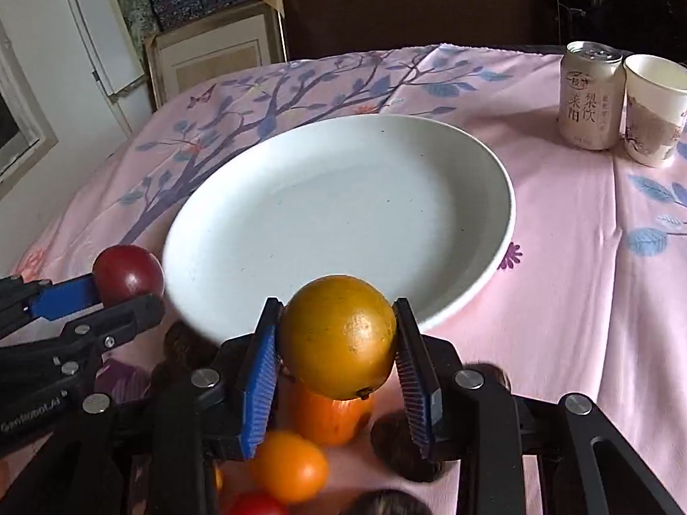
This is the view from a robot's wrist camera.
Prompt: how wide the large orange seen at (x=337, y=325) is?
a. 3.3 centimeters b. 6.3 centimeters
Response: a

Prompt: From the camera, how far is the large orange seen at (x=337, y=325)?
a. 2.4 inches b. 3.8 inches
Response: b

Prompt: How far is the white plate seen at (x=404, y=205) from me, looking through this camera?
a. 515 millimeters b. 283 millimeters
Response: b

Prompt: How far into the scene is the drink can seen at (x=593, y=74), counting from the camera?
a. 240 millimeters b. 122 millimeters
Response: a

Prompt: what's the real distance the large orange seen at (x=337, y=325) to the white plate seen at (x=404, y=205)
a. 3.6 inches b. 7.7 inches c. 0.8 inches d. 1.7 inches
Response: b

